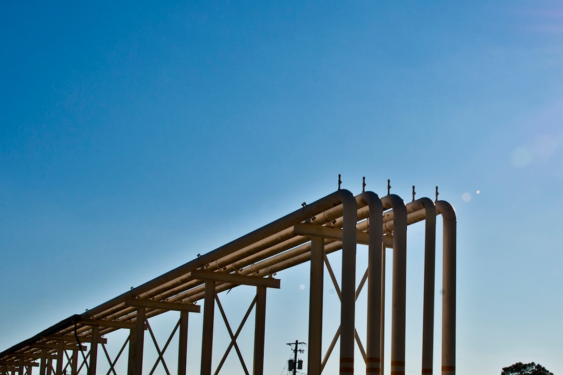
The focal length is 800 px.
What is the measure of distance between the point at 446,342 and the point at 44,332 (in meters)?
23.1

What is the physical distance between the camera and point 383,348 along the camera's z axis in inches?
467

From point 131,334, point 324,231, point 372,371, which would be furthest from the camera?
point 131,334

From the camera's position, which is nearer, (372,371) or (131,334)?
(372,371)

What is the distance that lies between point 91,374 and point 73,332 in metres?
2.94

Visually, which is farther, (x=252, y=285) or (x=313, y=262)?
(x=252, y=285)

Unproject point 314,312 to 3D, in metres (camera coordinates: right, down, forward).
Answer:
(0.64, 2.39, 15.08)

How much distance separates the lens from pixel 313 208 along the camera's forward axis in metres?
14.0

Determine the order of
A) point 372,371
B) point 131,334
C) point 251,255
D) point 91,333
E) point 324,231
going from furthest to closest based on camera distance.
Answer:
point 91,333
point 131,334
point 251,255
point 324,231
point 372,371

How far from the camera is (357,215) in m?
13.2

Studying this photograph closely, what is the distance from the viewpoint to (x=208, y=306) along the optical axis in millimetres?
19490

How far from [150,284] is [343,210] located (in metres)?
9.98

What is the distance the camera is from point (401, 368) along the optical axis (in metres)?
11.9

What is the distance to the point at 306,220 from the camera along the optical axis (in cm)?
1454

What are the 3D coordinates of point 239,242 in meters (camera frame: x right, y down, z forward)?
(-0.84, 1.15, 16.55)

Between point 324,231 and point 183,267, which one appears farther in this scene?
point 183,267

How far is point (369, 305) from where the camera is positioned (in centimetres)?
1176

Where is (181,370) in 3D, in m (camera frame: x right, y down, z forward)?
(-2.70, 5.01, 21.94)

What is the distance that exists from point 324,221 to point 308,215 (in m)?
0.55

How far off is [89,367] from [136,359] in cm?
625

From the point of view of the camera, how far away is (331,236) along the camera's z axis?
1477 centimetres

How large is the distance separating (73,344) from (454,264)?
2625cm

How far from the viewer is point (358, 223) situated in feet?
48.3
